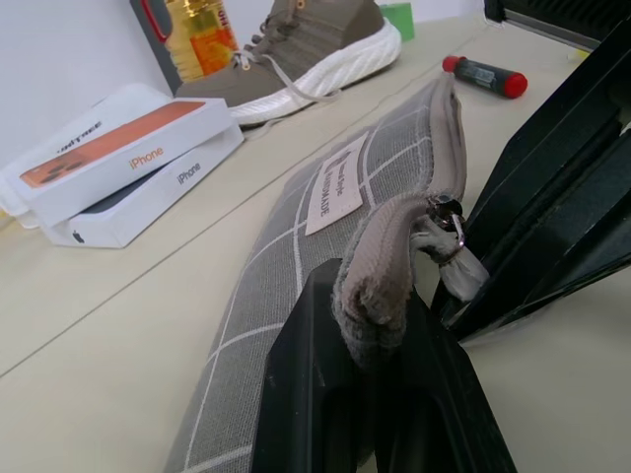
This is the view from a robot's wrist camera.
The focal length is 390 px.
Input: What's the distance to pixel (51, 235) from the camera position (cm)?
Output: 32
Input: Locate the grid pouch and estimate the distance from the camera (cm). (Use 'N/A' if it's out of view.)
Output: (326, 247), 12 centimeters
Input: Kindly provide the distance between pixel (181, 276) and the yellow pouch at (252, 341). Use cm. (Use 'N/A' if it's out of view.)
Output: N/A
Input: 20 centimeters — is pixel (217, 414) closer than that to the camera? (yes/no)
Output: yes
